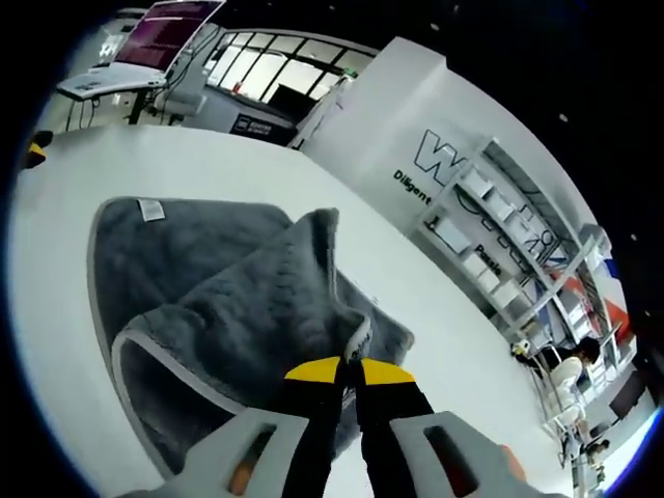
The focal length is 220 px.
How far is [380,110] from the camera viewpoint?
6.831ft

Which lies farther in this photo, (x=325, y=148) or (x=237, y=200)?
(x=325, y=148)

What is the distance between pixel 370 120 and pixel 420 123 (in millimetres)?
584

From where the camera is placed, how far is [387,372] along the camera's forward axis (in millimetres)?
91

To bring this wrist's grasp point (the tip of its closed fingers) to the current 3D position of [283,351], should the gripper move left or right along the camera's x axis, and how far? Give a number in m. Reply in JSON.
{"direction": "left", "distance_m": 0.063}

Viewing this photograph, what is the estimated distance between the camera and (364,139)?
226.6 cm

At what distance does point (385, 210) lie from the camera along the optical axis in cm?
253.1

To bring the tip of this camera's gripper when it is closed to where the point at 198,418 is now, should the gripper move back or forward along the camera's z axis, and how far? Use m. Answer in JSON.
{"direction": "back", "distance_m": 0.032}

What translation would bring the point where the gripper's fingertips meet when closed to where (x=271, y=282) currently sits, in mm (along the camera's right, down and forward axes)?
(-85, -32, 84)

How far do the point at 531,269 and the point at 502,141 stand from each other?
1.550m

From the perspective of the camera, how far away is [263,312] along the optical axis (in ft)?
0.614

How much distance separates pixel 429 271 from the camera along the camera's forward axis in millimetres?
730

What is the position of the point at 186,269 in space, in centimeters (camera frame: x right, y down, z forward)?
(-15.9, 1.0, 17.7)

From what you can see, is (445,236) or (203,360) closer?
(203,360)

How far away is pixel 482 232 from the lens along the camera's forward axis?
7.070 ft

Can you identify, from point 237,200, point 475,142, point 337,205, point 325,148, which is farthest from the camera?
point 325,148

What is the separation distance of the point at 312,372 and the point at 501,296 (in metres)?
2.492

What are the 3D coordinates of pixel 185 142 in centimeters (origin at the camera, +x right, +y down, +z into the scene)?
(-38.2, -27.8, 36.4)

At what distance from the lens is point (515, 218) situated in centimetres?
164.0

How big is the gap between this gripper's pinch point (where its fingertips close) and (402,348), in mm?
161

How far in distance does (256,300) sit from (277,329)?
3.5 cm

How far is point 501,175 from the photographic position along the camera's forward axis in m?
1.887

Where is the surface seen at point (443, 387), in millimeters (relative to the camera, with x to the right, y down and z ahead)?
(160, 210, 288)

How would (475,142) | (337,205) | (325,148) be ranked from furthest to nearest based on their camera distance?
(325,148), (475,142), (337,205)

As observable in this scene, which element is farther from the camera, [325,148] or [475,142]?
[325,148]

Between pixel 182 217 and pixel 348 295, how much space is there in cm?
25.2

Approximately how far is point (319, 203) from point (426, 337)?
406 millimetres
